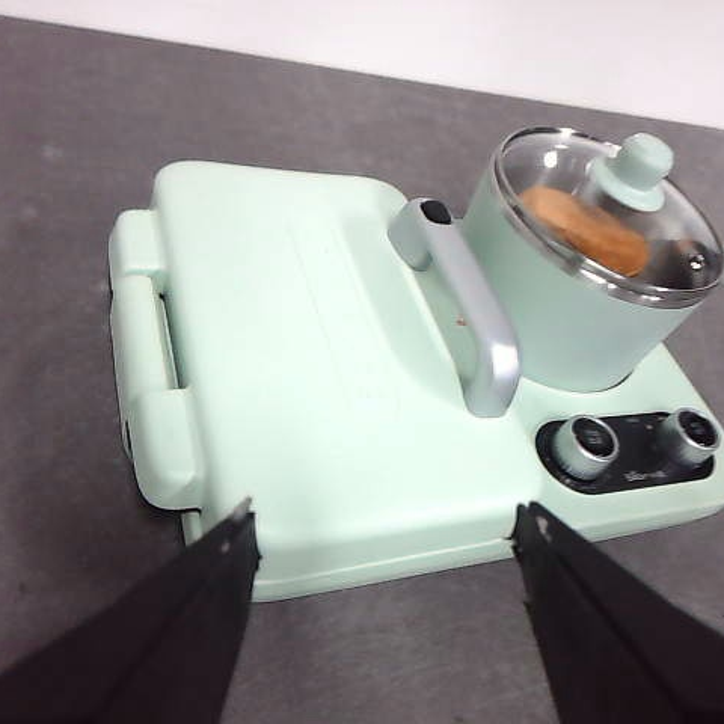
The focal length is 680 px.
* **range to the orange-brown potatoes:** 41.2 cm
* **range to the lid:** 40.9 cm
* **fingertip distance (the small steamer):** 29.1 cm
* **the flat griddle cover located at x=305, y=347 depth estimate:** 34.2 cm
* **alignment offset from the gripper's centerline to the orange-brown potatoes:** 11.5 cm to the right / 0.3 cm up
* **fingertip line-up move for the lid:** 12.7 cm to the right / 1.6 cm up
